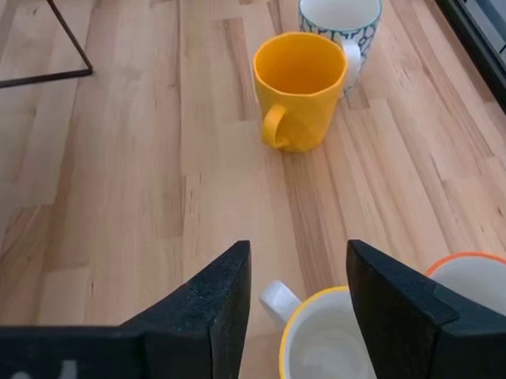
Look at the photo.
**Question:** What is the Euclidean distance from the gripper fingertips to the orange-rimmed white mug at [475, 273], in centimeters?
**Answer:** 17.3 cm away.

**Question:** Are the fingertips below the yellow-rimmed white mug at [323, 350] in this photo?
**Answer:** No.

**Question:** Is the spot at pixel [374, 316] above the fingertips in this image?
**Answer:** No.

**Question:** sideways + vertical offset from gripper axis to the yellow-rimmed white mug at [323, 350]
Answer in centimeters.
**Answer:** Shift 2.5 cm right and 13.8 cm down.

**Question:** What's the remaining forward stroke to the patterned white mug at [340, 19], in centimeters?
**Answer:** Something like 29.9 cm.

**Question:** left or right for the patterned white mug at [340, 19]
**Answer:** Should be right.

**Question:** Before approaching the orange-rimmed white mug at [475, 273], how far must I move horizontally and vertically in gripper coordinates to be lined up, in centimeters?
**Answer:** Go 12.3 cm right and 7.3 cm down.

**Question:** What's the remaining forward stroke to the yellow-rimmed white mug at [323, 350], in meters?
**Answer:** Roughly 0.096 m ahead of the tips.

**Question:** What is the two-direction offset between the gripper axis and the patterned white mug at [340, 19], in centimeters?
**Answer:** The gripper should go 5.8 cm right and 9.9 cm up.

